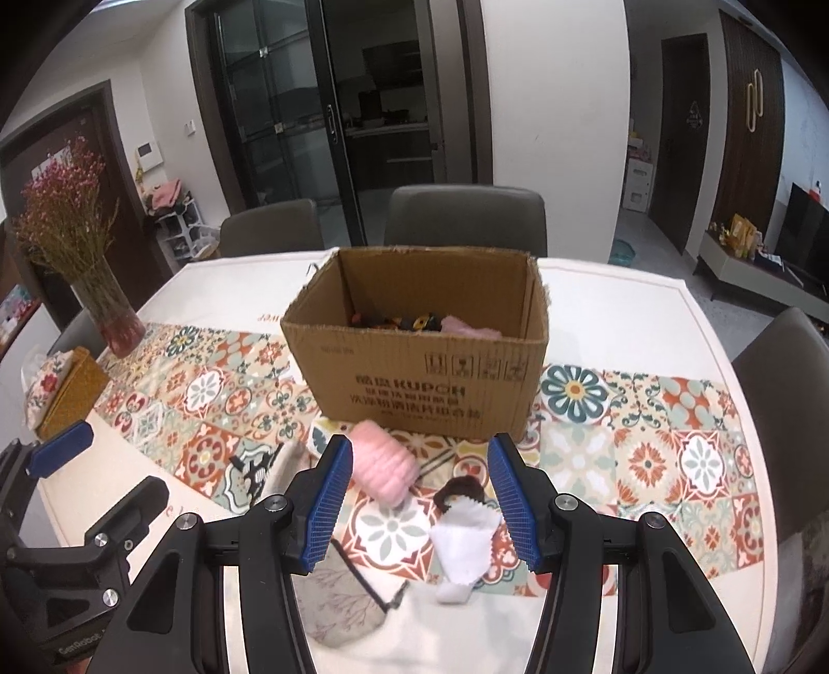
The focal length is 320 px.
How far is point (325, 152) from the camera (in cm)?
138.0
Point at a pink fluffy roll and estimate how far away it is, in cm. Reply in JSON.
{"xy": [386, 464], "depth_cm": 28.1}
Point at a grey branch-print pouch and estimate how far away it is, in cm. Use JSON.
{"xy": [342, 591], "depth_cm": 22.8}
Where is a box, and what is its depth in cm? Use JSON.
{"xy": [430, 379], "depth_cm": 27.3}
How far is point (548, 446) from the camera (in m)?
0.323
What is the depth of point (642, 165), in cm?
224.4
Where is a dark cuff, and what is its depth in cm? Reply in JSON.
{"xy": [469, 487], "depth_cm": 29.1}
